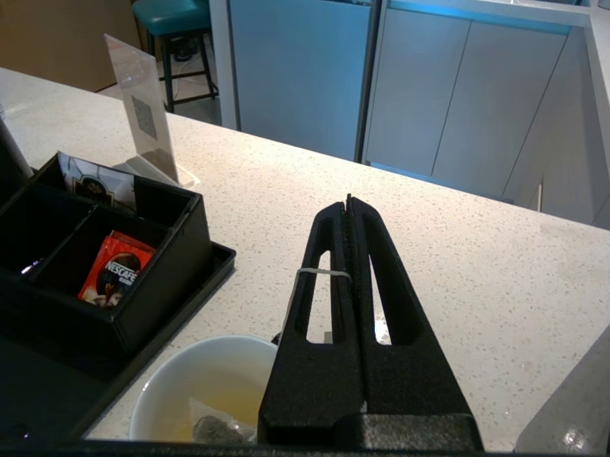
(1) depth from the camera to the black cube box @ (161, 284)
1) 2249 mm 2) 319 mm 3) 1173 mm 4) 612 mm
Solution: 2
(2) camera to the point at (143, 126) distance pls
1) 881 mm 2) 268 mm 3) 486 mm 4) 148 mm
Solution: 3
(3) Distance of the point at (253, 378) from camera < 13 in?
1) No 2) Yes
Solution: 2
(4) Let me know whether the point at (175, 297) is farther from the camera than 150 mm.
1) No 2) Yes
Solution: 2
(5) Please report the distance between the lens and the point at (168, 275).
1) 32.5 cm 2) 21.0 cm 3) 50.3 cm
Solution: 1
